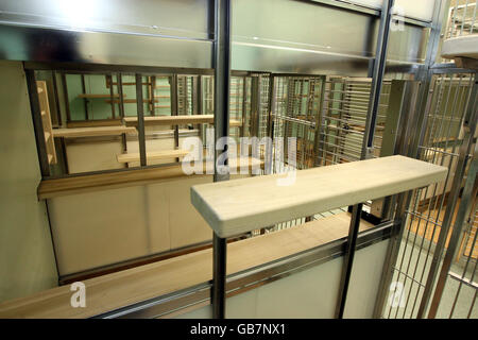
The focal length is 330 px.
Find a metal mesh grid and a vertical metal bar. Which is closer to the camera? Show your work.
Metal mesh grid: at (297, 116), depth ≈ 268.7 cm
Vertical metal bar: at (348, 259), depth ≈ 140.0 cm
Compare the depths: 140.0 < 268.7
Closer: vertical metal bar
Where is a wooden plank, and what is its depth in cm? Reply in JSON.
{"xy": [306, 192], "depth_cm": 88.9}
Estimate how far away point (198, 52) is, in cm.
104.8
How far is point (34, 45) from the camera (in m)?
0.869
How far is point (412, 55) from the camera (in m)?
1.509
